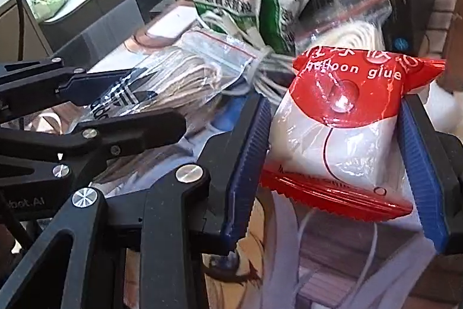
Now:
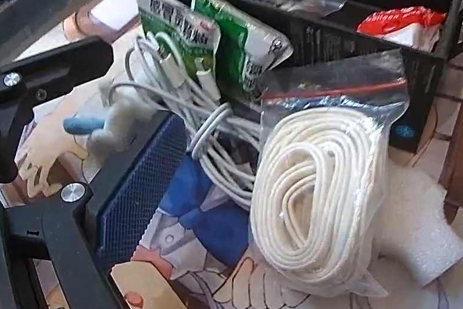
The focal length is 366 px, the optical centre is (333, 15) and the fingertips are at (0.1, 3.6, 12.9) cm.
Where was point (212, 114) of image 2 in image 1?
[260, 53]
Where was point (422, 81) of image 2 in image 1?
out of view
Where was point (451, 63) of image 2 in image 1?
[435, 5]
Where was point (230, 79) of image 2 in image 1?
[270, 34]
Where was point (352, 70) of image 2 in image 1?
out of view
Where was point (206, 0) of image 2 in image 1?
out of view
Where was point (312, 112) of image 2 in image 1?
[329, 32]
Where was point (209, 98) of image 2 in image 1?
[256, 49]
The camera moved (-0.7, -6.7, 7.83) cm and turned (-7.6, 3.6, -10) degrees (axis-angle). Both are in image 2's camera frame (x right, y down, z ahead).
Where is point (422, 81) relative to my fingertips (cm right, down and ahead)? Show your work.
Same point in image 1: out of view, so can't triangulate
Depth ≈ 15.6 cm
Right of the camera = (x - centre x) · depth / focal length = (422 - 333) · 15.6 / 366 = 3.8 cm
Down from the camera = (y - centre y) · depth / focal length = (81 - 15) · 15.6 / 366 = 2.8 cm
From the fingertips = (right, down, depth) - fingertips = (3.8, 2.8, 15.6) - (0.1, 3.6, 12.9) = (3.7, -0.8, 2.7) cm
Between the fingers? no
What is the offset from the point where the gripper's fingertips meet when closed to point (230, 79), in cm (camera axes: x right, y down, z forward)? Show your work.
Same point in image 1: (270, 34)
Lens distortion: small
Corrected for the turn = (270, 34) rotated by (7.6, -3.6, 10) degrees = (248, -28)
Shift in y = -28 - 79 = -107 px
Pixels from centre = -28 - 15 = -43 px
Depth = (focal length · move down - pixels from centre · move ahead) / shift = (366 · (-6.7) - (-43) · 7.83) / (-107) = (-2452.2 - (-336.69)) / (-107) = -2115.51 / (-107) = 19.8 cm
Right of the camera ≈ -5.8 cm
Down from the camera ≈ 3.6 cm
From the fingertips = (right, down, depth) - fingertips = (-5.8, 3.6, 19.8) - (0.1, 3.6, 12.9) = (-5.9, 0.0, 6.9) cm
Between the fingers? no
